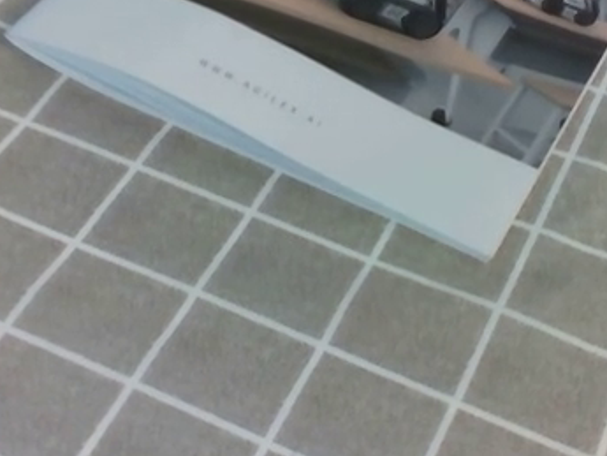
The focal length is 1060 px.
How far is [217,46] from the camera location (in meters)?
0.426

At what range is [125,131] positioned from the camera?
0.414 metres

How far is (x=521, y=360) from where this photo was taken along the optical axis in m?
0.355

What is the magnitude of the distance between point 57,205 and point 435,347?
0.477ft

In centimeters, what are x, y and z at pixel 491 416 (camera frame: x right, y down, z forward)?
(6.1, 6.1, 34.3)

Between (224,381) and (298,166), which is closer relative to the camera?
(224,381)

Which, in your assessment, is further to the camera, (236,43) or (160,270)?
(236,43)

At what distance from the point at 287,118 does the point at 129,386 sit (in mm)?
121

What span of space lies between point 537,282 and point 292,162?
0.102 metres

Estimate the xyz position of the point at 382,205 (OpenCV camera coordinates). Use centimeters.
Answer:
(2.9, -0.8, 39.2)

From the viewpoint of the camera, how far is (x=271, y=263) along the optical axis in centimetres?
37.9

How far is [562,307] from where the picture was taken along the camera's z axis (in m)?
0.367

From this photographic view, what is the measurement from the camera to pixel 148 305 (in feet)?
1.210

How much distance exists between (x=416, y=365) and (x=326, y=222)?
66 mm

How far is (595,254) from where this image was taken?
1.248 feet

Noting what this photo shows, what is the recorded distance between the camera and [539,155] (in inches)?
16.03

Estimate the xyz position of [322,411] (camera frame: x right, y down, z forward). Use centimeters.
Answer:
(0.6, 5.9, 34.5)

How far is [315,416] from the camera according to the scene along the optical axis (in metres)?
0.344

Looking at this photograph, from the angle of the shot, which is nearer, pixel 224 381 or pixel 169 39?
pixel 224 381

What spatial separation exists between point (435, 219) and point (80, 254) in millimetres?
127

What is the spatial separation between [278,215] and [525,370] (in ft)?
0.347
